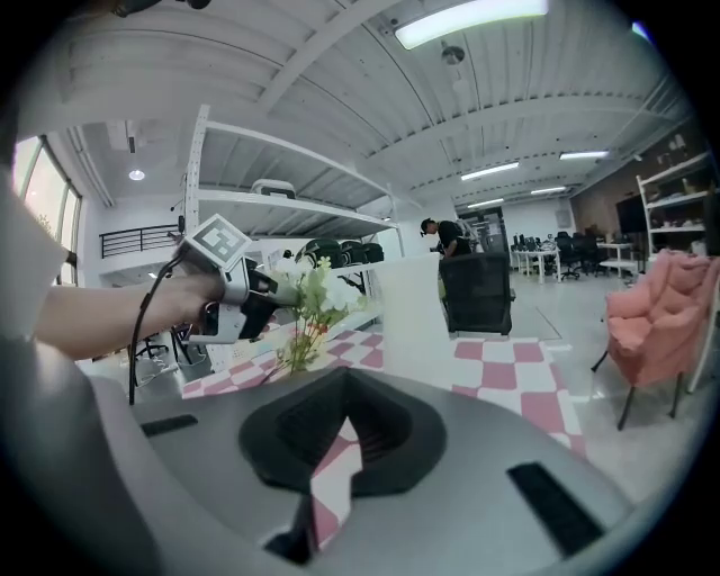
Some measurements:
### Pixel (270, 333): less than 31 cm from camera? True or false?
False

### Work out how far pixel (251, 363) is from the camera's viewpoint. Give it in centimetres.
That's 49.6 cm.

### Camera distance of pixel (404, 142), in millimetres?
Maybe 2096 mm.

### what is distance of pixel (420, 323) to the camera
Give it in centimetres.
Maybe 16.8 cm.

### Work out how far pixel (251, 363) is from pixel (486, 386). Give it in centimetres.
63.8 cm or so.

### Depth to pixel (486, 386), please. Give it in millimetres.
The camera is 225 mm from pixel (486, 386).

